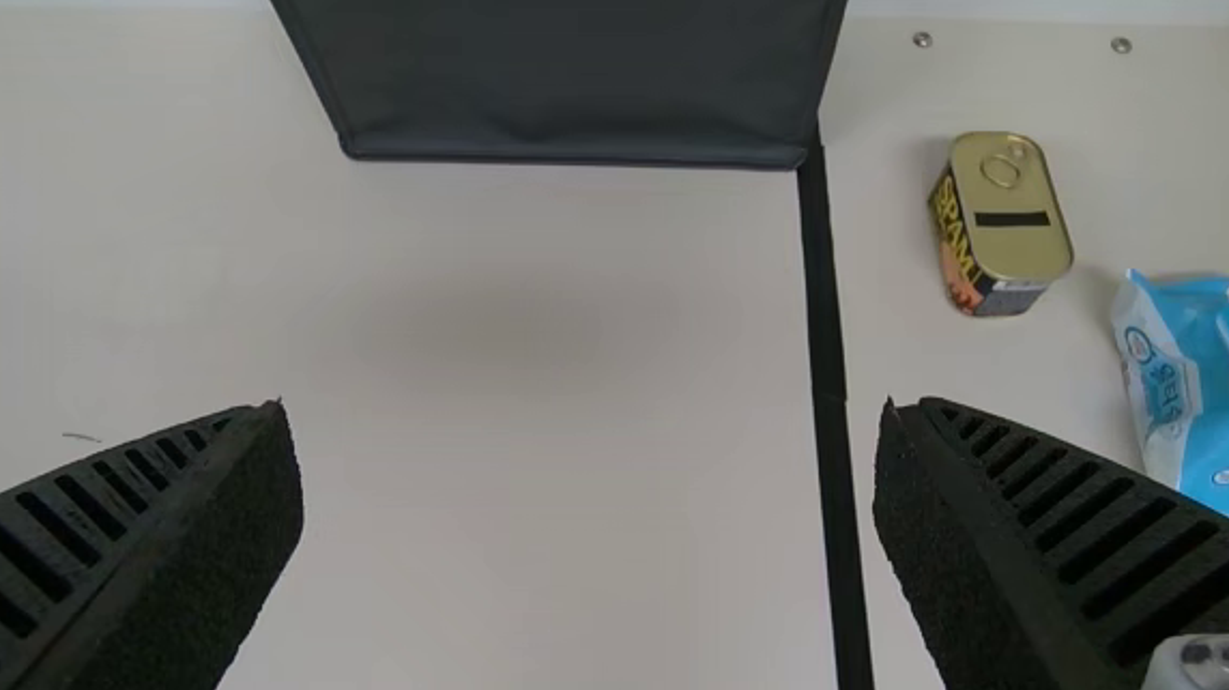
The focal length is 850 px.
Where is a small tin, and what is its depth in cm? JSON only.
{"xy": [998, 216], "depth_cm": 47.1}
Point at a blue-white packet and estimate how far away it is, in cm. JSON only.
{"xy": [1221, 381], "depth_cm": 41.5}
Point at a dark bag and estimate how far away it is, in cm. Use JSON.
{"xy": [482, 7], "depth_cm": 43.8}
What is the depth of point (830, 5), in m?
0.43
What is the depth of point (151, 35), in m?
0.58
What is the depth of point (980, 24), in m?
0.60
